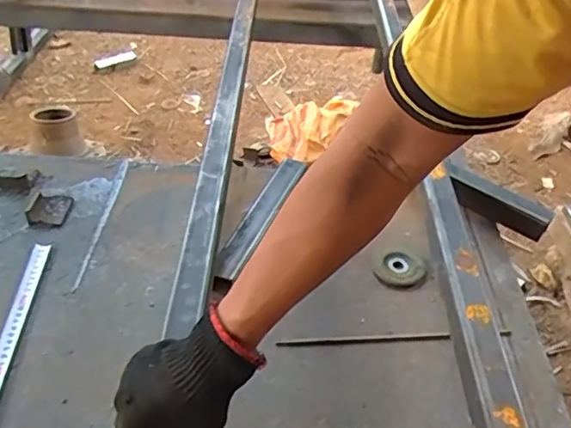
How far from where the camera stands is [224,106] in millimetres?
894

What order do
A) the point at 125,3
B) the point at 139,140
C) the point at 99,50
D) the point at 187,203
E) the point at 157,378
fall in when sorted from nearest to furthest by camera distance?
the point at 157,378, the point at 187,203, the point at 125,3, the point at 139,140, the point at 99,50

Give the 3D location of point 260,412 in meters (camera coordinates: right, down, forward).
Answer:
(-0.027, 0.213, 0.602)

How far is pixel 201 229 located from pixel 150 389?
9.51 inches

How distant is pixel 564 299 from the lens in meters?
1.697

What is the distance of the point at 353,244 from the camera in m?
0.457

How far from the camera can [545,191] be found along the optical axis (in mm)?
2172

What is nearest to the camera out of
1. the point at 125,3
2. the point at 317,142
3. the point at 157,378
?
the point at 157,378

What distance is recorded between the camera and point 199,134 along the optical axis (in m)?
2.292

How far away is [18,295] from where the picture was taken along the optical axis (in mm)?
695

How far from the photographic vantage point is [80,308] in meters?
0.691

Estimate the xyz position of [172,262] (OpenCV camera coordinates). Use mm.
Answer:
(-154, 66, 766)

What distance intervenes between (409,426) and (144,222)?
0.455 meters

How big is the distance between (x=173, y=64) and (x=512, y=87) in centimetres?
257.8

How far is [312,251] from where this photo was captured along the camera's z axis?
1.473ft

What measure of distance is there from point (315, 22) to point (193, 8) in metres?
0.314

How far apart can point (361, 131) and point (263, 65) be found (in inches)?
95.56

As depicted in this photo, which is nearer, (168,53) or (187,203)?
(187,203)

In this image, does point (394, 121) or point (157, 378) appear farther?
point (157, 378)

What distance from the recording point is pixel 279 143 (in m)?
2.008

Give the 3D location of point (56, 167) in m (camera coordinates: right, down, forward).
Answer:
(-0.358, -0.073, 0.877)

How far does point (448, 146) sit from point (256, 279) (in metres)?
0.188

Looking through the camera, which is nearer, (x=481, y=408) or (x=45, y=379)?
(x=481, y=408)
